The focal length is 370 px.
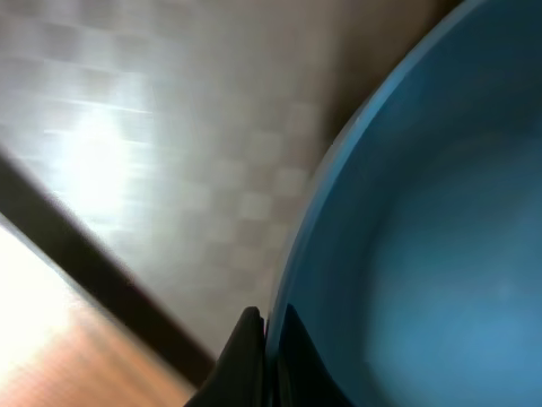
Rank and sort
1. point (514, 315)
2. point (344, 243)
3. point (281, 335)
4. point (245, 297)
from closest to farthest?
1. point (281, 335)
2. point (344, 243)
3. point (514, 315)
4. point (245, 297)

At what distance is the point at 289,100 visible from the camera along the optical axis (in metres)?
0.135

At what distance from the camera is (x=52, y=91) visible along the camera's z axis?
129mm

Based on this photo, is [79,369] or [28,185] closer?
[28,185]

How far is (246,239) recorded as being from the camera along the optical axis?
0.519 feet

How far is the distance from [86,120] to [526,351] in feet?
0.599

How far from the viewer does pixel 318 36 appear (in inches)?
5.00

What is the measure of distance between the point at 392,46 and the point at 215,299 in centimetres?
12.8

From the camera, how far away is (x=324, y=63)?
0.131 m

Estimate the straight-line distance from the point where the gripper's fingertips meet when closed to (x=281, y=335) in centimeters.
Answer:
2.2

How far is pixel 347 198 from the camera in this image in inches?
4.22

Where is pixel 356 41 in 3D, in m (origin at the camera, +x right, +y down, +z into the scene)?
(0.030, -0.057, 0.129)

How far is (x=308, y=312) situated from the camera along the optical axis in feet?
0.354

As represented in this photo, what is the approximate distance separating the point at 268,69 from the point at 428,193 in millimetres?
70

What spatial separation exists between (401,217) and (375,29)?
0.065 metres

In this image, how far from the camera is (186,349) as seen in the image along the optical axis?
18.2 centimetres

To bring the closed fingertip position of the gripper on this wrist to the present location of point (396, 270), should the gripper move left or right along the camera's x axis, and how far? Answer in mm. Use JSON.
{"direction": "right", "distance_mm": 46}

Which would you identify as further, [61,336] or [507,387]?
[61,336]

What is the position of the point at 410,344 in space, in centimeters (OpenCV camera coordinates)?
(4.8, 4.9, 12.8)

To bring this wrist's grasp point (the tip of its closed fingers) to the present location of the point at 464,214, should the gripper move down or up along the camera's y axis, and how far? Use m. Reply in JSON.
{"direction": "up", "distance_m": 0.031}

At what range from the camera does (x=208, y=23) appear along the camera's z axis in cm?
12.3

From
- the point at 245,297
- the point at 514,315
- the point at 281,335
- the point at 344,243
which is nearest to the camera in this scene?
the point at 281,335

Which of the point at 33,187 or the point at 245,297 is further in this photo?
the point at 245,297

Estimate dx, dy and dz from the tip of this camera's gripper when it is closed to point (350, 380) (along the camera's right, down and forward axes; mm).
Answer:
(29, 23, 25)

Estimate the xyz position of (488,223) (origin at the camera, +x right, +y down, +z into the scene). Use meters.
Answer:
(0.074, 0.007, 0.127)

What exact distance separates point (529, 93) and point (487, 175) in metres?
0.027

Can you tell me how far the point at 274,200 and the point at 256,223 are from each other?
0.013m
